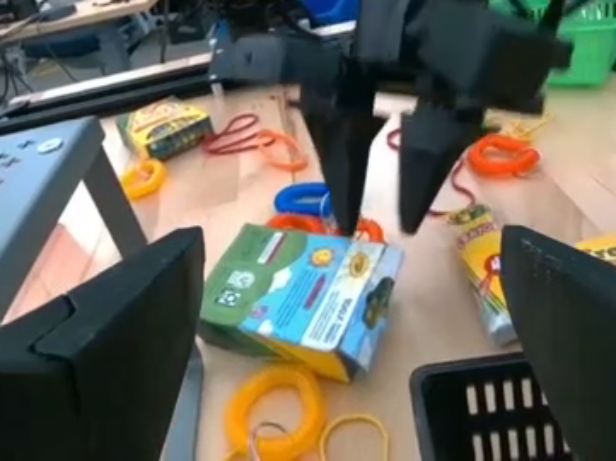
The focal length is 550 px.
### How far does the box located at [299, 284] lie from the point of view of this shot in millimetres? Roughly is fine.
around 302 mm

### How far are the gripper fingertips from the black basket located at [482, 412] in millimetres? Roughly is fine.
around 141 mm

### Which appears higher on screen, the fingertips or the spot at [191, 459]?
the fingertips

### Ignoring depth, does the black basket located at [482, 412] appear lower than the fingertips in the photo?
yes

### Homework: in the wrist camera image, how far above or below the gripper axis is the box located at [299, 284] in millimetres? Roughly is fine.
112 mm down

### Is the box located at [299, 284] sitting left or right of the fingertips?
left

